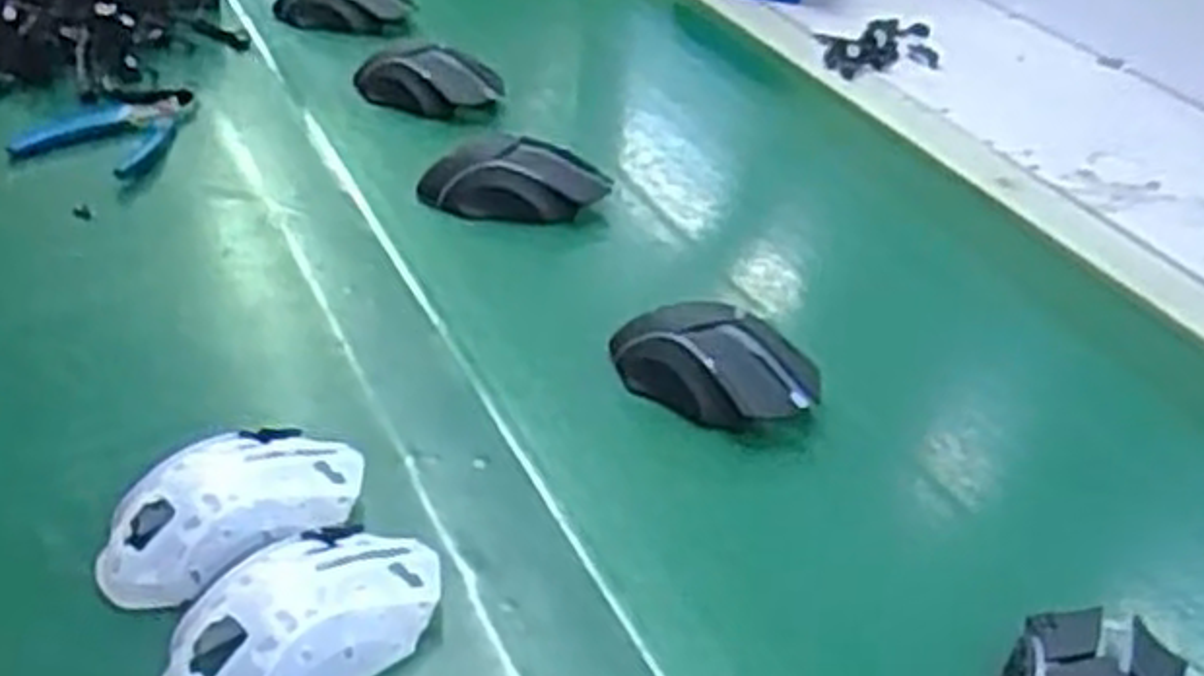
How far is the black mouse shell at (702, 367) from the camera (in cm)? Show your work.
Edge pixels: (626, 322), (811, 415)
Actual span across the view ≈ 10.6 cm
Span in the image = sqrt((811 - 626)^2 + (415 - 322)^2) = 207 px
Focal length ≈ 1330 px
Distance = focal length * actual span / span in the image = 1330 * 10.6 / 207 = 68.1 cm
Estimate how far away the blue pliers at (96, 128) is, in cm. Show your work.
Edge pixels: (8, 143), (191, 114)
Actual span across the view ≈ 12.1 cm
Span in the image = sqrt((191 - 8)^2 + (143 - 114)^2) = 185 px
Distance = focal length * actual span / span in the image = 1330 * 12.1 / 185 = 87.0 cm
